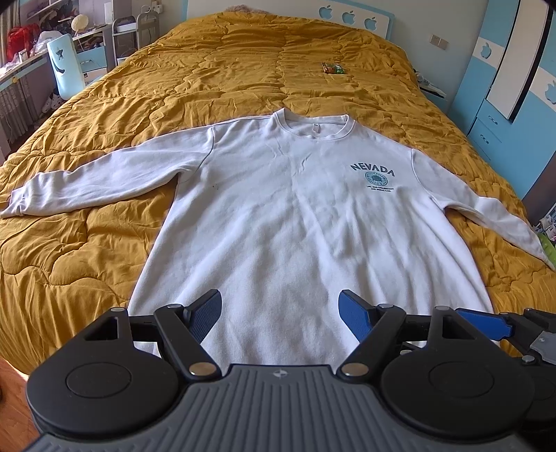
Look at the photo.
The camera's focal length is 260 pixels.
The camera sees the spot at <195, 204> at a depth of 36 centimetres.
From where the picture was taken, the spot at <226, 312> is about 25 centimetres away.
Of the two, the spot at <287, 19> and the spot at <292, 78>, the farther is the spot at <287, 19>.
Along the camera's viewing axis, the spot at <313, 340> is 24 centimetres out.
